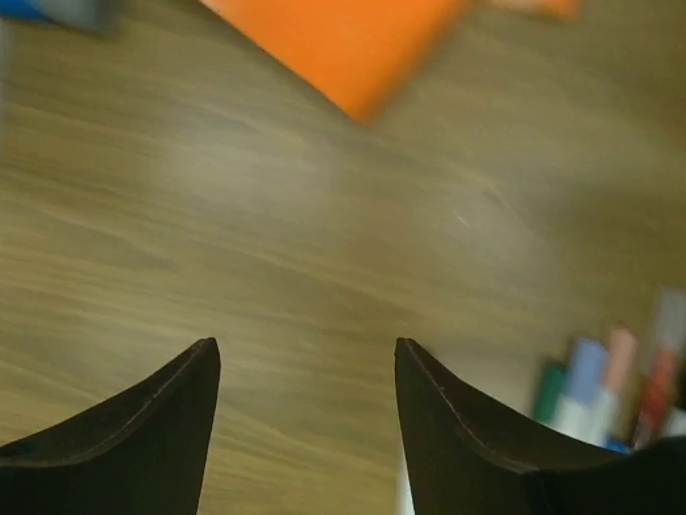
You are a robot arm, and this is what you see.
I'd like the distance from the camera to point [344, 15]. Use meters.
approx. 0.24 m
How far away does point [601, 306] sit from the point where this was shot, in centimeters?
approx. 26 cm
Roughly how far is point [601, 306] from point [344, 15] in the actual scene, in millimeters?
approx. 188 mm
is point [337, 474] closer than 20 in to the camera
yes
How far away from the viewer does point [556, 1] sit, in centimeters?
approx. 25 cm
